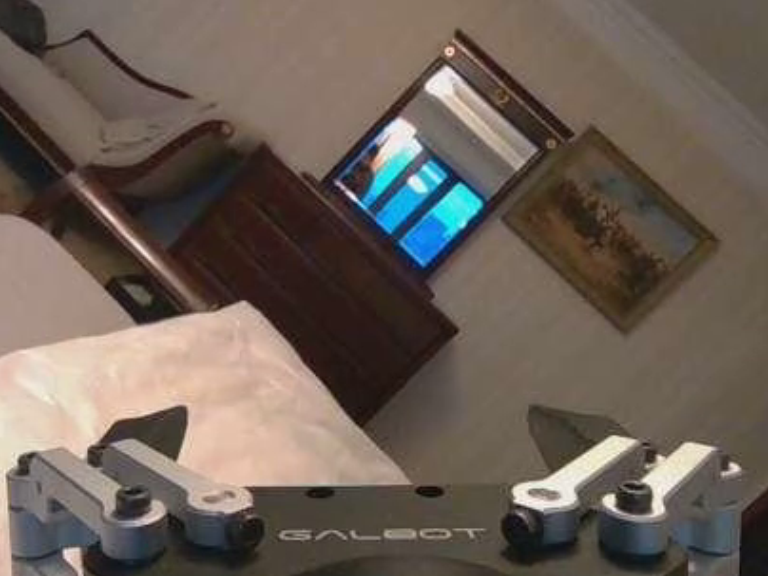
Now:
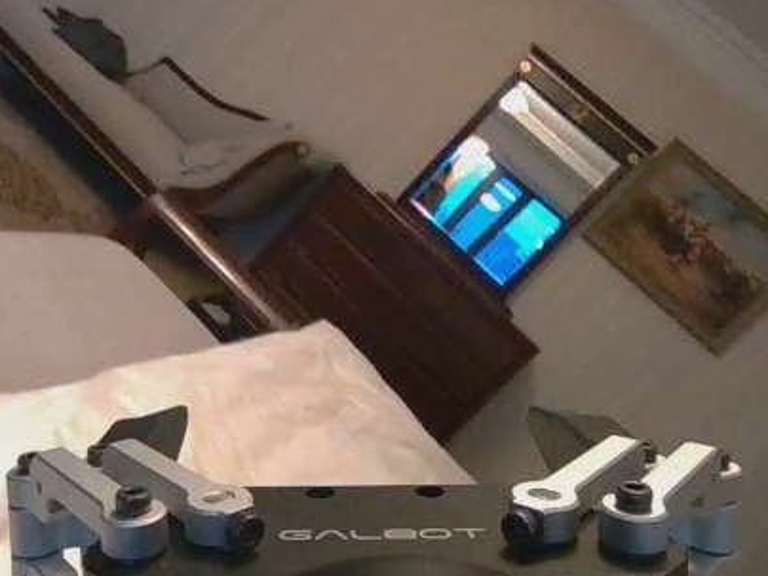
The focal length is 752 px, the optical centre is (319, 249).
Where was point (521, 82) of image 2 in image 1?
[446, 67]
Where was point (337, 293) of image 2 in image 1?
[261, 275]
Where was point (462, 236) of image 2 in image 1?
[388, 218]
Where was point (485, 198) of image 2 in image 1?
[412, 180]
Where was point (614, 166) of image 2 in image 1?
[534, 150]
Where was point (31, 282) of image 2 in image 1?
out of view
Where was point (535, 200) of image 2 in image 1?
[459, 182]
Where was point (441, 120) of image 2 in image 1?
[367, 102]
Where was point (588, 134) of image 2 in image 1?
[509, 119]
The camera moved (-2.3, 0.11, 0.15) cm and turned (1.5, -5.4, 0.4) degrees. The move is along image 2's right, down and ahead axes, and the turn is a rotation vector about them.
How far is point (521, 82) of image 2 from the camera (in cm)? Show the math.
Same point in image 1: (446, 67)
Lens distortion: small
Without the rotation = (446, 67) rotated by (-1.5, 5.4, -0.4) degrees = (518, 83)
Disparity in x = 518 − 521 = -3 px, too small to triangulate
Estimated depth ≈ 351.4 cm
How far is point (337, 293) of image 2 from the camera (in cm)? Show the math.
Same point in image 1: (261, 275)
Lens distortion: small
Without the rotation = (261, 275) rotated by (-1.5, 5.4, -0.4) degrees = (332, 295)
Disparity in x = 332 − 337 = -5 px, too small to triangulate
Estimated depth ≈ 321.2 cm
